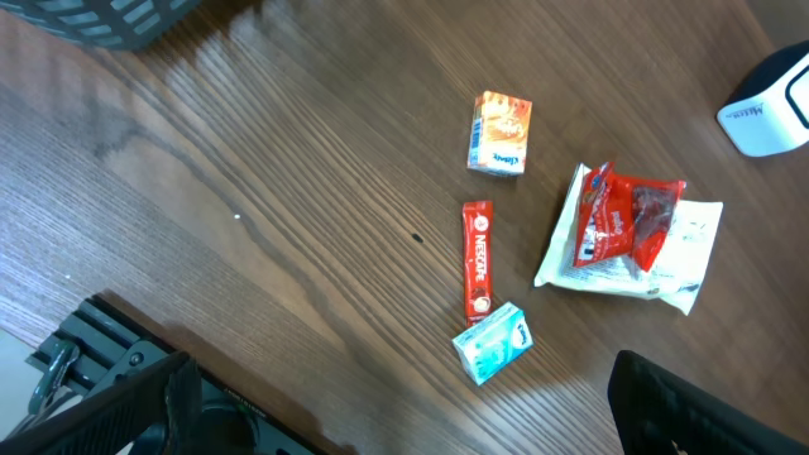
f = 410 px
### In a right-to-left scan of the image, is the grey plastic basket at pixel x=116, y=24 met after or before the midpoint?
after

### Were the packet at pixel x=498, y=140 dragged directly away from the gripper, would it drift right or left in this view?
right

